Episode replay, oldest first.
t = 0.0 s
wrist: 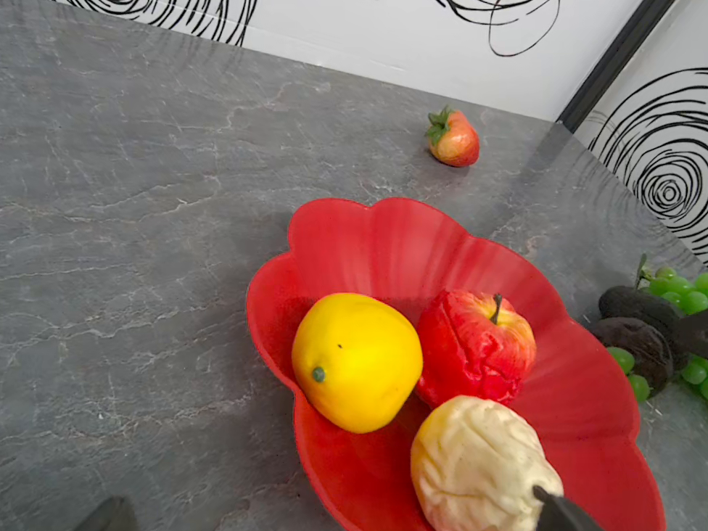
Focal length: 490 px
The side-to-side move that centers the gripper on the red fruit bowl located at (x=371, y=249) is 1 inch right.
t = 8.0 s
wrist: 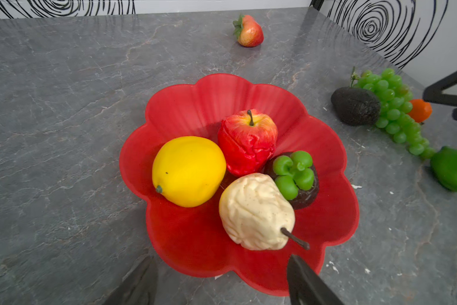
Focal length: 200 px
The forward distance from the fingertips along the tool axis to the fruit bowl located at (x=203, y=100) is 9 inches.
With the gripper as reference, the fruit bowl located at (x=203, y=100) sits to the left.
